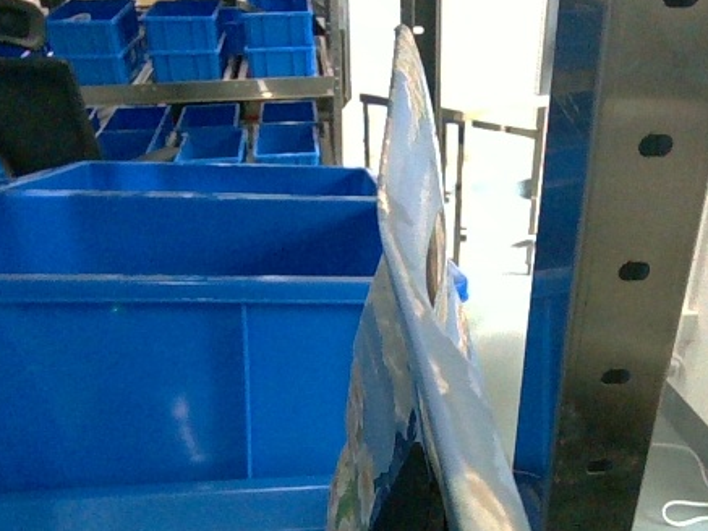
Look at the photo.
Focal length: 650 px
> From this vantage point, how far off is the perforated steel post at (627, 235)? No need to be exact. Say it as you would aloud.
twenty-five centimetres
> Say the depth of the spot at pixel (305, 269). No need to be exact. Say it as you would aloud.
seventy-six centimetres
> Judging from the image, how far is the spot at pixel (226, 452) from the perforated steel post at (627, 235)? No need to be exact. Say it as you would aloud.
thirty-one centimetres
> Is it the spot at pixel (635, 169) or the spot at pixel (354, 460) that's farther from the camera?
the spot at pixel (635, 169)
